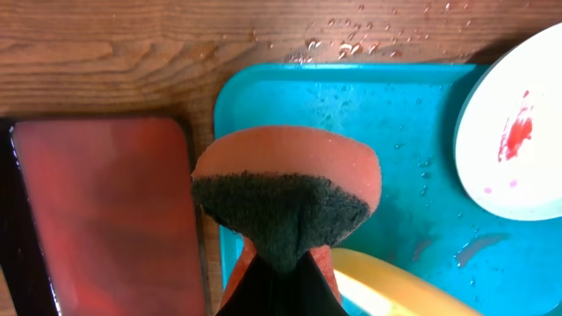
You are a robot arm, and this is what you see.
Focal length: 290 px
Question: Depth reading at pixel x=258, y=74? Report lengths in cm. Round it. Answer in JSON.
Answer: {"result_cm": 26}

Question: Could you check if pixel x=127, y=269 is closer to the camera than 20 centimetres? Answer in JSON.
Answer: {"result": false}

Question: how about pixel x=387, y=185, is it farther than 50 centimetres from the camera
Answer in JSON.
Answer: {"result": false}

